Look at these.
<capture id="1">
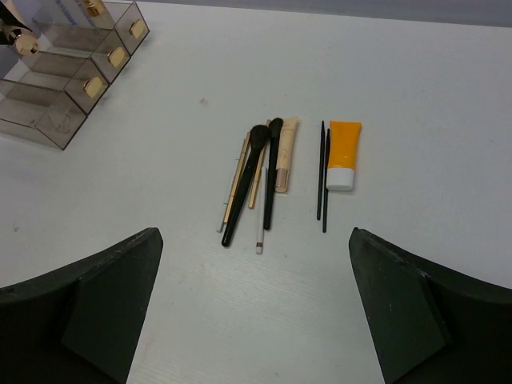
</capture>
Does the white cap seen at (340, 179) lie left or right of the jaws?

right

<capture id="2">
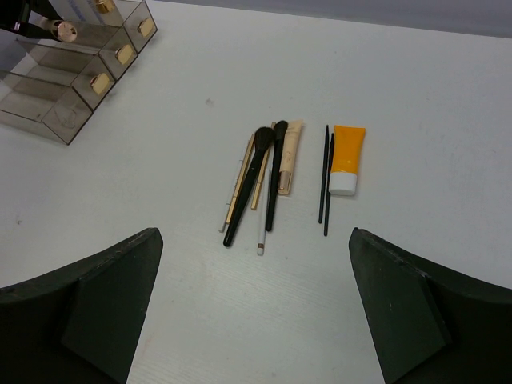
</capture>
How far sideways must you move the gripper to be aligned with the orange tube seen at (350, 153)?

13.2 centimetres right

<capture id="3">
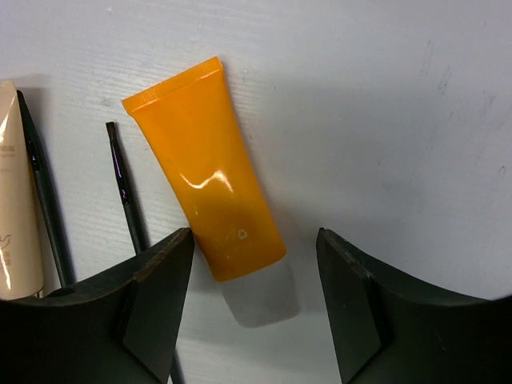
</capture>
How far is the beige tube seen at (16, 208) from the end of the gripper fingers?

10.7 centimetres

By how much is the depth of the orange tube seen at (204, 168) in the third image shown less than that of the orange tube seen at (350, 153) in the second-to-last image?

30.4 centimetres

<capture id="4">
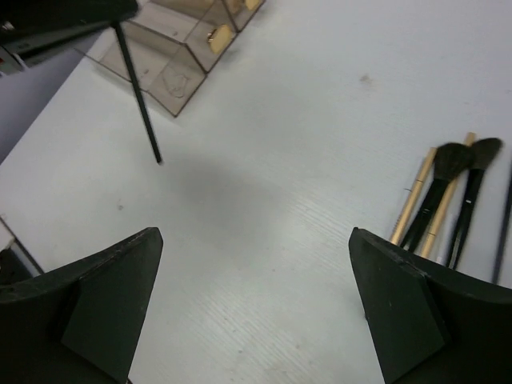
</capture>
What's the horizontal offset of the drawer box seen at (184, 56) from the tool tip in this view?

9.1 centimetres left

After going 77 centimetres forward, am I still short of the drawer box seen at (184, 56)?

no

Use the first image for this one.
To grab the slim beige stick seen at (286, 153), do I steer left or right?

right

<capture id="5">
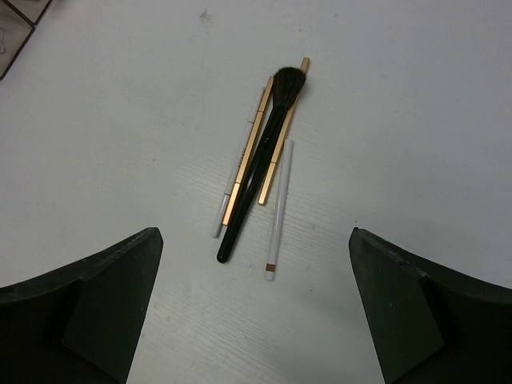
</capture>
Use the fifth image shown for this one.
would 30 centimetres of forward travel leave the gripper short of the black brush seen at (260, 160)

no

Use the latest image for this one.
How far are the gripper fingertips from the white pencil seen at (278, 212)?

12.9 centimetres

